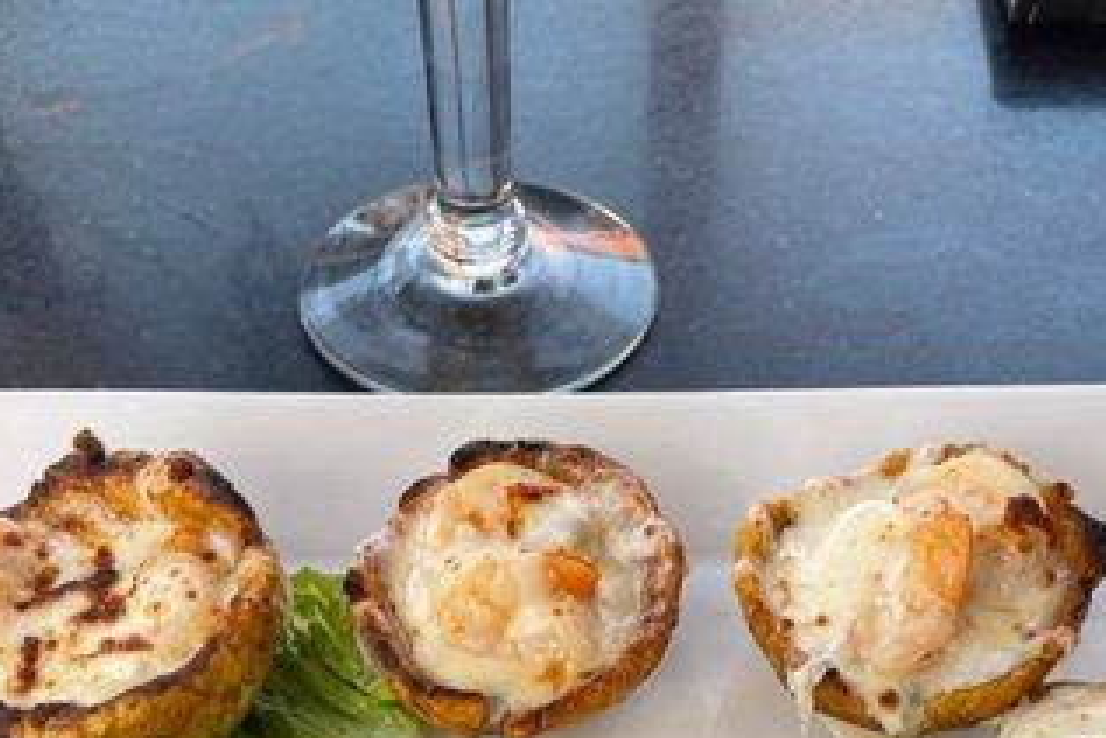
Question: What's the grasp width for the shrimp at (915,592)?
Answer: 20 mm

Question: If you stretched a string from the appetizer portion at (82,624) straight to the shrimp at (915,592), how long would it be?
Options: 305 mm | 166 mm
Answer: 166 mm

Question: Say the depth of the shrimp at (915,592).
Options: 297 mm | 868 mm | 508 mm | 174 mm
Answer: 508 mm

